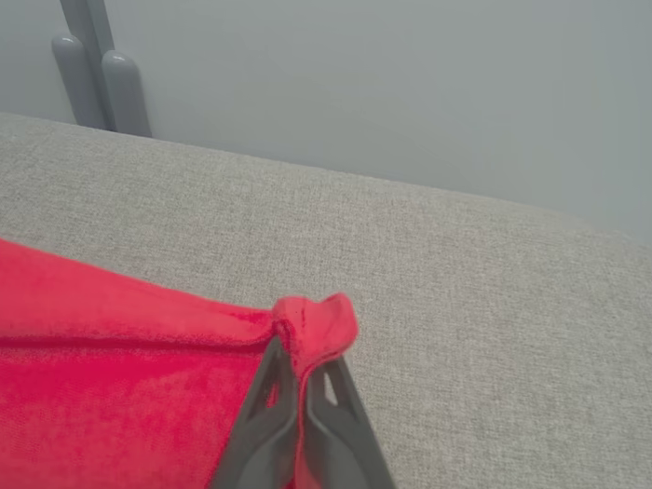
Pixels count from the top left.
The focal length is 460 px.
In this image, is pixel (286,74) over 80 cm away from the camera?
No.
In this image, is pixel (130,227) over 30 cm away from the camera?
No.
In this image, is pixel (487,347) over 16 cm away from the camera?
Yes.
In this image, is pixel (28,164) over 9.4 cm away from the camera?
Yes.
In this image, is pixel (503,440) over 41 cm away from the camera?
No.
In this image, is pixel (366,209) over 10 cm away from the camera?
Yes.
